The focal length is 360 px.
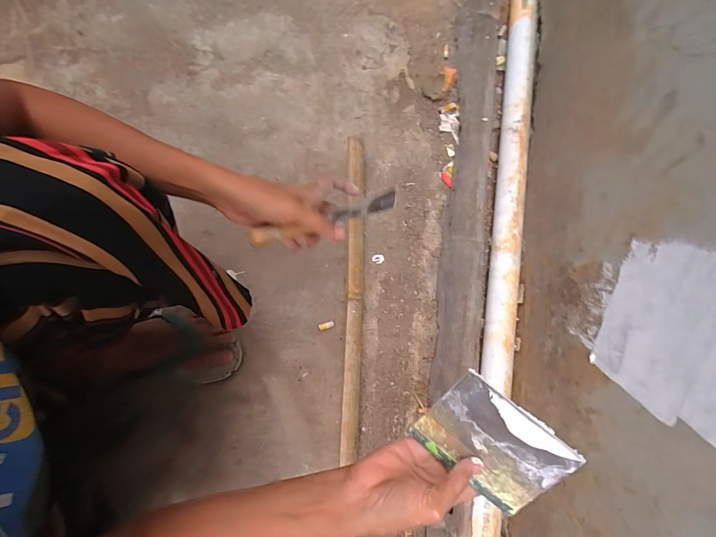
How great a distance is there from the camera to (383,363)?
0.602 meters

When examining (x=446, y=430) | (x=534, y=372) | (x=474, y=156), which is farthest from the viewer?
(x=474, y=156)

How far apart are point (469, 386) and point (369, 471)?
0.112 meters

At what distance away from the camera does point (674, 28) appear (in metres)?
0.376

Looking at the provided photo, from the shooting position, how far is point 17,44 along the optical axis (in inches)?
26.53

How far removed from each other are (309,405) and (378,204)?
1.171ft

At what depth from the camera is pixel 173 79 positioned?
678 millimetres

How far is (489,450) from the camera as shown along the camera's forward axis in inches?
12.48

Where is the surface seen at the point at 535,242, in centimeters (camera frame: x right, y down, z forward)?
(28.8, -4.2, 58.1)

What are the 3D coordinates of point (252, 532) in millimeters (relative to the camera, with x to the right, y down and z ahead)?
(-90, 226, 307)

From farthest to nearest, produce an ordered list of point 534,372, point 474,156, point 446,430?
point 474,156 > point 534,372 > point 446,430

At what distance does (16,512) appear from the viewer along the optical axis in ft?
0.804

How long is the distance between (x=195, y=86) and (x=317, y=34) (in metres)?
0.256

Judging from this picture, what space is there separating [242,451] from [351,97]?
65.2cm

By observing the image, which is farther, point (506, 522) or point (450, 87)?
point (450, 87)

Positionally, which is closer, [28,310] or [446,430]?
[28,310]

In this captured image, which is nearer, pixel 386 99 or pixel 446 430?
pixel 446 430

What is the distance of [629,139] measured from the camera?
420 millimetres

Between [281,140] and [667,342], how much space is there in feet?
2.055

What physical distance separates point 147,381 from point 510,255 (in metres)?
0.597

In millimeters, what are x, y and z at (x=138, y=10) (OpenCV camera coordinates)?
(-445, -521, 724)

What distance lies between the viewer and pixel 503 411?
12.02 inches

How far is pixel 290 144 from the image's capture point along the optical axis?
2.199 ft
